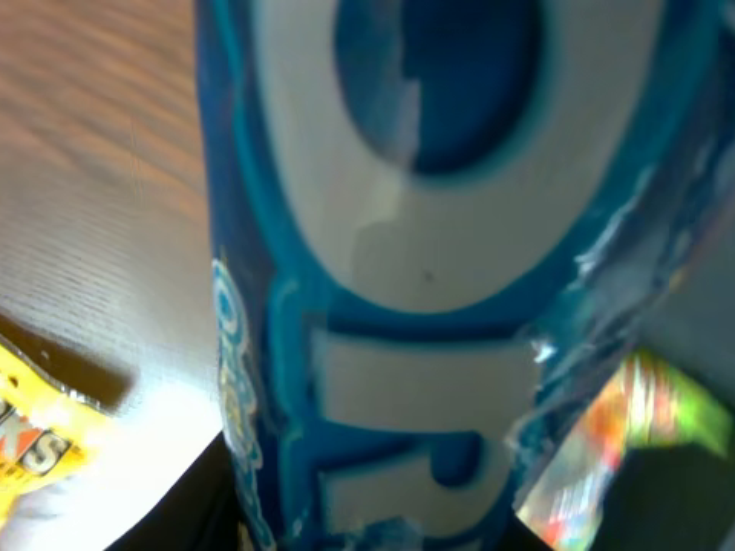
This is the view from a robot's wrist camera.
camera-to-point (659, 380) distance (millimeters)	292
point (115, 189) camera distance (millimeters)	244
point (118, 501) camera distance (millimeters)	273
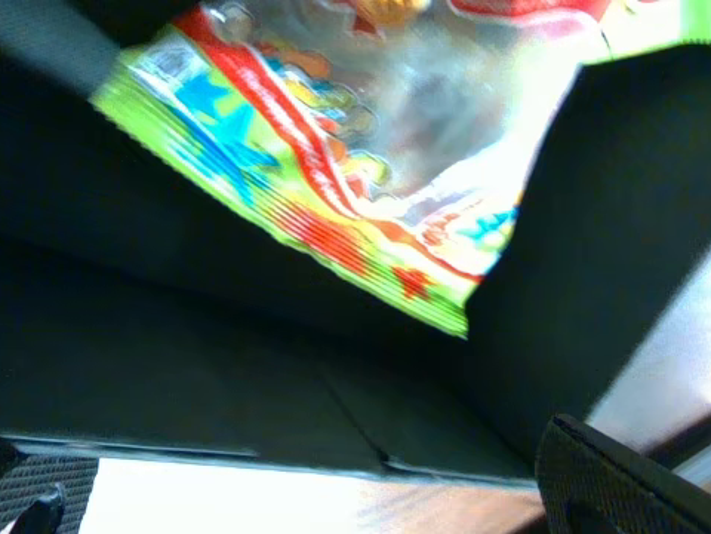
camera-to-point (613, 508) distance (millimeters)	76
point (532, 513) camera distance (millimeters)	378
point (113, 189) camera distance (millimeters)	133
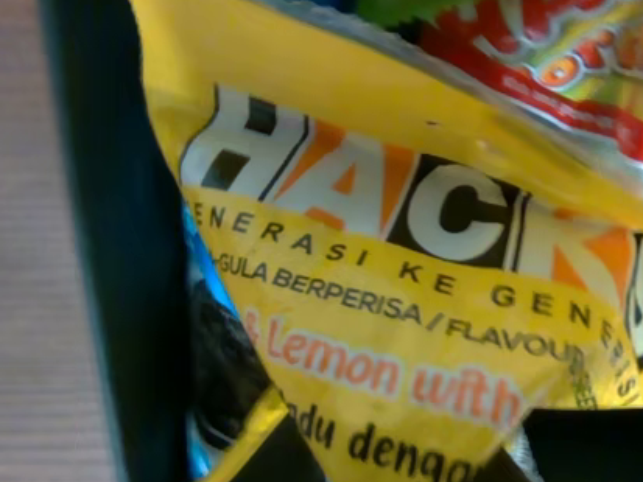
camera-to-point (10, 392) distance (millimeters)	199
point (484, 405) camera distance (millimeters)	63
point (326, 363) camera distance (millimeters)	67
